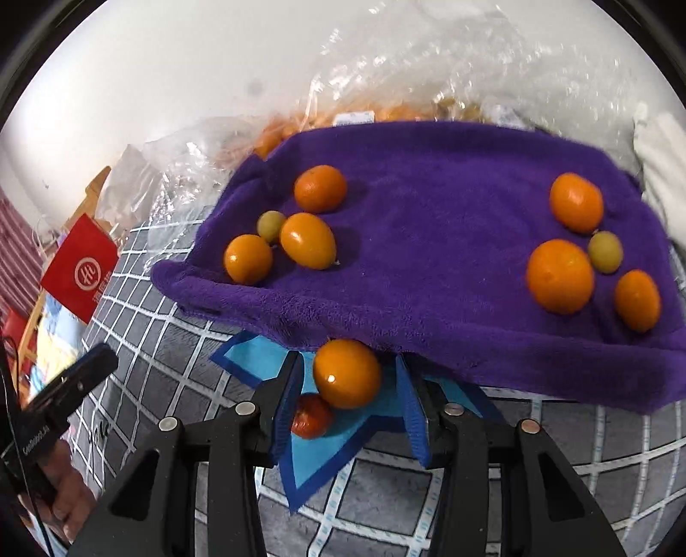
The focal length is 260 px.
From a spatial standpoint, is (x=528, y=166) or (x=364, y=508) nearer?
(x=364, y=508)

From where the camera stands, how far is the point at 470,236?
0.153m

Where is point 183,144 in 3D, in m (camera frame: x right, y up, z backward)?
(-0.233, 0.209, -0.278)

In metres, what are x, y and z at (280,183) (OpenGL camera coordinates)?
(-0.062, 0.100, -0.225)

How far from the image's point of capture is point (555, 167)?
0.160 metres

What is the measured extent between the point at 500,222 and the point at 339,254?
0.112 metres

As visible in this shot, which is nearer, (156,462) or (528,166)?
(156,462)

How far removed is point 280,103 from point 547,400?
47.8cm

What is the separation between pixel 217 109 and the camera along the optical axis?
369mm

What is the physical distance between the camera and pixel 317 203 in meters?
0.191

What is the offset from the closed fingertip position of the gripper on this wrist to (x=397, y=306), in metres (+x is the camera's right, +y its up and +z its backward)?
(0.026, 0.029, -0.011)

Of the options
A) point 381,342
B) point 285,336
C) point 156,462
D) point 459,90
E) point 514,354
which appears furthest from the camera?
point 459,90

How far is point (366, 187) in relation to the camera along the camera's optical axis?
20.8 cm

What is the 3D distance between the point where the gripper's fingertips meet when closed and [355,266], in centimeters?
6.2

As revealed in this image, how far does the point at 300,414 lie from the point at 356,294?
73 mm

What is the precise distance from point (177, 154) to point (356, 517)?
0.435 meters

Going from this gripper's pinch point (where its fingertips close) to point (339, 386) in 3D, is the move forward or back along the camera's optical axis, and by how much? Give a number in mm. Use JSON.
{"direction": "back", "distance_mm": 29}

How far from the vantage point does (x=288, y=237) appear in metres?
0.159

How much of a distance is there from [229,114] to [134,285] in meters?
0.351

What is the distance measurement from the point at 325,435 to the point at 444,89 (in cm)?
35.3

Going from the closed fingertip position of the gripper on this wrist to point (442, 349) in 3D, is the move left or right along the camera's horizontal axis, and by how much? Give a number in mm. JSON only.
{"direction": "right", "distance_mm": 36}

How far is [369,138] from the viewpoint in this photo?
0.223 meters

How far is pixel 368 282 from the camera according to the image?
0.154m

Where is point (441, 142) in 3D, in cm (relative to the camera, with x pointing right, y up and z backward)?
(8.5, 13.6, -20.2)

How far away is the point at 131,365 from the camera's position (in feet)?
0.570

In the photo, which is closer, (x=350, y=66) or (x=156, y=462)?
(x=156, y=462)

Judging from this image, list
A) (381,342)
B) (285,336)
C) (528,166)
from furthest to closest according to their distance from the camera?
1. (528,166)
2. (285,336)
3. (381,342)
